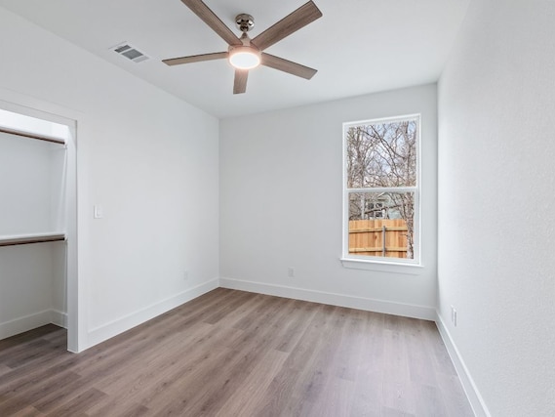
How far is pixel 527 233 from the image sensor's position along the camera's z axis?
1225 millimetres

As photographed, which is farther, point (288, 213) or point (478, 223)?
point (288, 213)

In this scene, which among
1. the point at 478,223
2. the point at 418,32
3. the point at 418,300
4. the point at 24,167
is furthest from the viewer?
the point at 418,300

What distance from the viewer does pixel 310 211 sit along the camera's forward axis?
388 centimetres

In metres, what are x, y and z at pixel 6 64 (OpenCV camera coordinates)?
(-2.01, -1.06, 1.95)

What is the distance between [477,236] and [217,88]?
2.97 m

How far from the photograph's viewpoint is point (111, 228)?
2.74 metres

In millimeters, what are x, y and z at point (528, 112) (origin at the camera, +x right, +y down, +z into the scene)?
(1051, -402, 1214)

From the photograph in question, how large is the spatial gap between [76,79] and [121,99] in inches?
17.8

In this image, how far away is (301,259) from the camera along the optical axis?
394 centimetres

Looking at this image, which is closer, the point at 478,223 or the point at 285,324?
the point at 478,223

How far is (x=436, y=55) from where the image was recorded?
2.66 metres

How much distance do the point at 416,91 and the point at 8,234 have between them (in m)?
4.73

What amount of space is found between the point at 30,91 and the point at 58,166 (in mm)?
1113

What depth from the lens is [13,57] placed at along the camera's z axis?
1984 mm

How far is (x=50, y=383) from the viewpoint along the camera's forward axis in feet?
6.47

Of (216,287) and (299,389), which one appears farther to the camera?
(216,287)

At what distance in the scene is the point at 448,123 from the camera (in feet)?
8.74

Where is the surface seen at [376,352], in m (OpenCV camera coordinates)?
(0.90, 1.31, 2.57)

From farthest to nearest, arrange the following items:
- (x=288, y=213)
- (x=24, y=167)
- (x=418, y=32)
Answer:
(x=288, y=213), (x=24, y=167), (x=418, y=32)

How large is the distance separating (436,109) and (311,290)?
2.71m

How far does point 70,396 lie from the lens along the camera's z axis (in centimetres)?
185

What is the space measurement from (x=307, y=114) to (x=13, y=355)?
4095 mm
